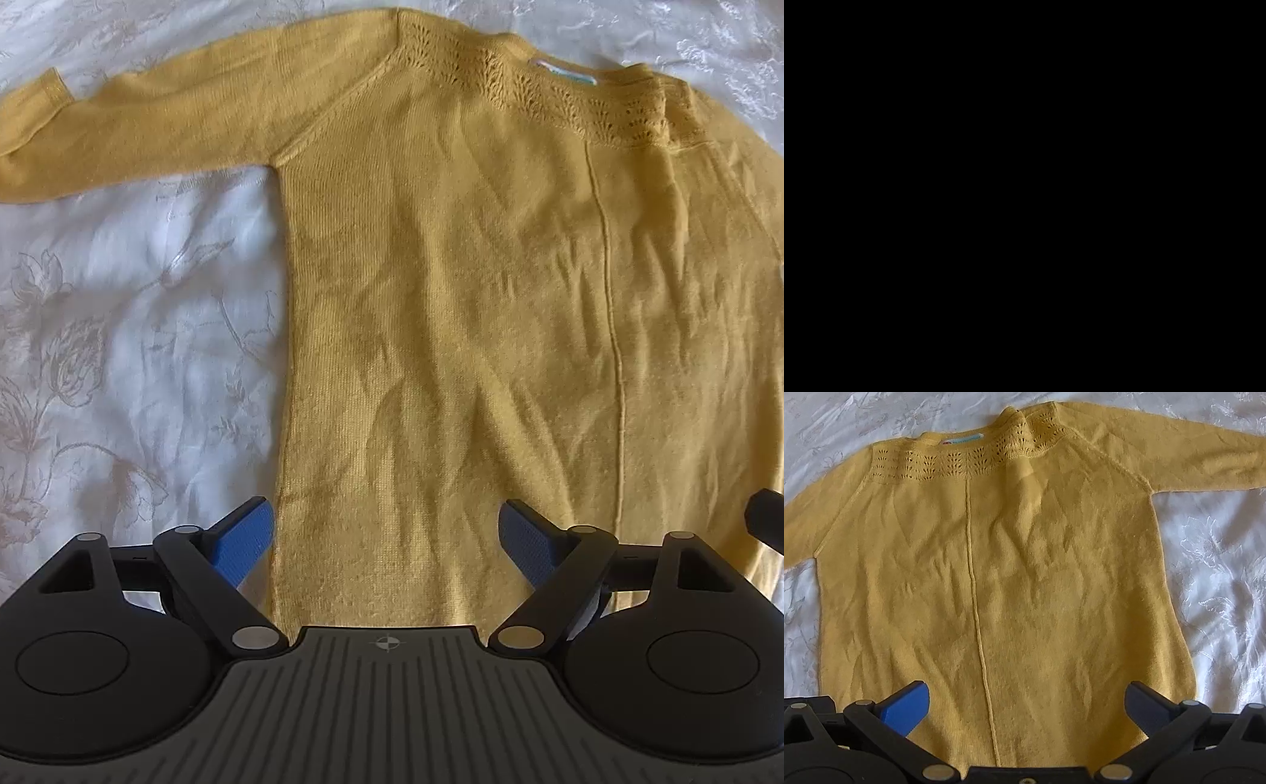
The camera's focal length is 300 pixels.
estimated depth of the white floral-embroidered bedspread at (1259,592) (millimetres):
244
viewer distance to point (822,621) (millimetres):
286
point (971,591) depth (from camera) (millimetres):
278
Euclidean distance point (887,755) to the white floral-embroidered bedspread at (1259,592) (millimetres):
337
